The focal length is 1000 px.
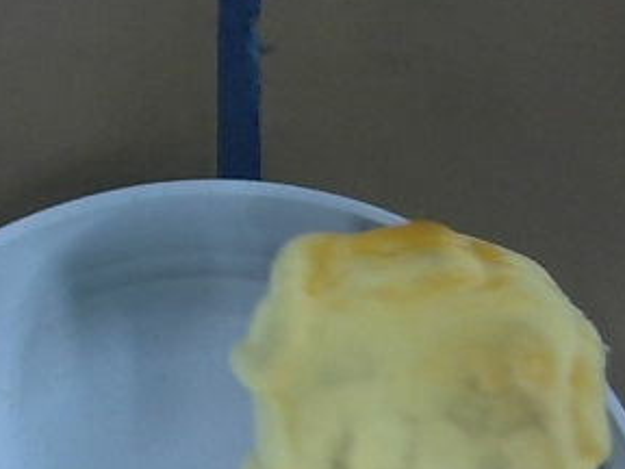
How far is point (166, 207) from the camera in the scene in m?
0.211

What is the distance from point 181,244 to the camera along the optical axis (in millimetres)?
219

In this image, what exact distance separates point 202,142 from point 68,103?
0.033 metres

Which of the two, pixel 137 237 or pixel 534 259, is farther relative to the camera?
pixel 534 259

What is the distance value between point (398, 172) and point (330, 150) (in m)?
0.017

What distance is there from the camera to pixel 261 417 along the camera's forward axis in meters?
0.189

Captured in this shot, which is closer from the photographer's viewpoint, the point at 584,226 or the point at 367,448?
the point at 367,448

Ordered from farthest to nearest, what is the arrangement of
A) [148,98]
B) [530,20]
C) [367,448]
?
[530,20], [148,98], [367,448]

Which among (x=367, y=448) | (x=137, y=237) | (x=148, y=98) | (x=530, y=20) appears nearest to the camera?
(x=367, y=448)

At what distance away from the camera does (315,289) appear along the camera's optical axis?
19.0 cm

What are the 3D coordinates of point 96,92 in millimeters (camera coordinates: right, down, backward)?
(-51, -34, -235)

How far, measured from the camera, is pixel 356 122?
0.247 metres

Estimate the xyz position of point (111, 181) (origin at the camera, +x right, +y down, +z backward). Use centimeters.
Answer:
(-4.7, -1.3, -23.5)

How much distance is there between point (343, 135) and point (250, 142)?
0.90 inches

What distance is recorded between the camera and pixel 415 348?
0.189m

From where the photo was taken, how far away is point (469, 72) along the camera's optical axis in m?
0.254

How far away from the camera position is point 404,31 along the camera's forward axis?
251mm

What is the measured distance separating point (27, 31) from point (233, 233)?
71 mm

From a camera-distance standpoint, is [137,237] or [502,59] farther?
[502,59]

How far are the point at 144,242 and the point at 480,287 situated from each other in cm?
7.2

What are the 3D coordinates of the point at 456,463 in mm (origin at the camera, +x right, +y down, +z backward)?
(26, 42, -189)

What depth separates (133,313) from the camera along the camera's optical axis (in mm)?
224

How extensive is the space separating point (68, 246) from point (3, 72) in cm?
5.1
